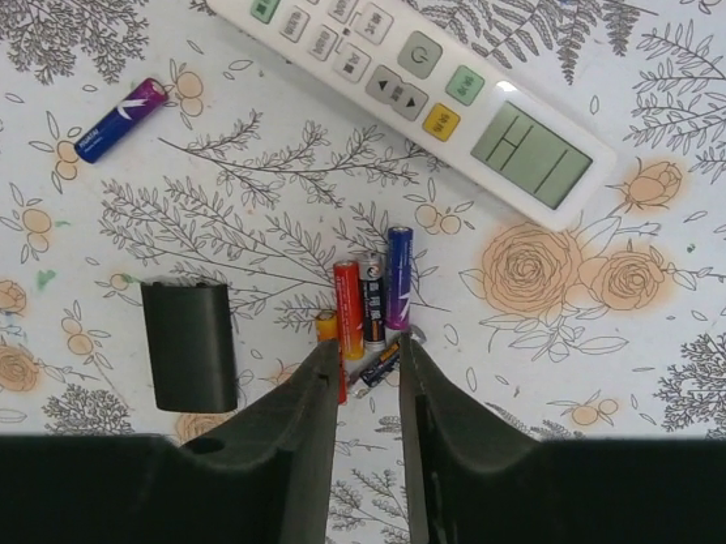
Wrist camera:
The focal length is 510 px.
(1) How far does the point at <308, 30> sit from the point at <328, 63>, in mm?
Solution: Roughly 12 mm
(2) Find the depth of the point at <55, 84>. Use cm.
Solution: Roughly 20.5 cm
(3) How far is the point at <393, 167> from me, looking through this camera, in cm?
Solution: Roughly 20.3 cm
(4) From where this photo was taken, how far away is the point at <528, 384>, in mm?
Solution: Roughly 229 mm
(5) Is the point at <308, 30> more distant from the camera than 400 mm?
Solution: No
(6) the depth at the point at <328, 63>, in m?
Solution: Roughly 0.174 m
